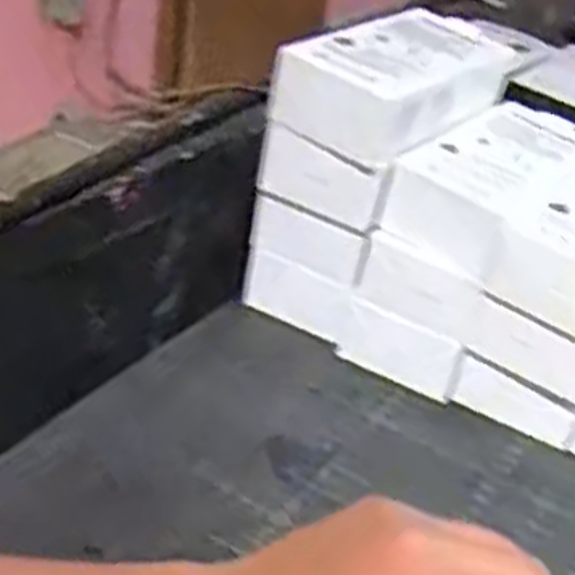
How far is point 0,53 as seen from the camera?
0.937m

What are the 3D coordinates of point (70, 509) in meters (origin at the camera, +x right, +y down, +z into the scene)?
(-0.098, 0.100, 0.458)

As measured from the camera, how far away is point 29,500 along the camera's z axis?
458 millimetres

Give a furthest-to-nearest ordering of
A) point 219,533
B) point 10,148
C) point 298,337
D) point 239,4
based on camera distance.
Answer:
point 239,4, point 10,148, point 298,337, point 219,533

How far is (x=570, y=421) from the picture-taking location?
21.20 inches

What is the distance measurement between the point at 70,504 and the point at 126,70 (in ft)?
2.326

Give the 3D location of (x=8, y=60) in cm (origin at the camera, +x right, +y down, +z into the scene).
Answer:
(-25.8, -21.0, 95.0)

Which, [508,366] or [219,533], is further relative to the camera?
[508,366]

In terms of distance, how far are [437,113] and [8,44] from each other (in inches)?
20.91

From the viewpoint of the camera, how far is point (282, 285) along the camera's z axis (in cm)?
59.5

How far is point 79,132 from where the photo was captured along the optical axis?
3.384 ft

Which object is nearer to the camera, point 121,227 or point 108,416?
point 108,416

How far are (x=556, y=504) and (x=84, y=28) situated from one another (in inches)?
27.62

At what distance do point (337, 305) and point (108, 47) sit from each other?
0.559m

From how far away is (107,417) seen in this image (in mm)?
495

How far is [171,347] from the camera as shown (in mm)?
572

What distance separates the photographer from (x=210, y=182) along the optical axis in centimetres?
110.6

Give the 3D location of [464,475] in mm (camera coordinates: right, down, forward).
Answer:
(91, 97, 519)

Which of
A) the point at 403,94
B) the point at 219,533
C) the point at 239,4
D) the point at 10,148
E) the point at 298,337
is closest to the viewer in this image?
the point at 219,533

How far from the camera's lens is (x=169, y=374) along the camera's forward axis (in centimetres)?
54.5

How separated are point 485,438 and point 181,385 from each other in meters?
0.167

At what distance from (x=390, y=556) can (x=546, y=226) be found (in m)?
0.219

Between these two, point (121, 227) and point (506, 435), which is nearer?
point (506, 435)
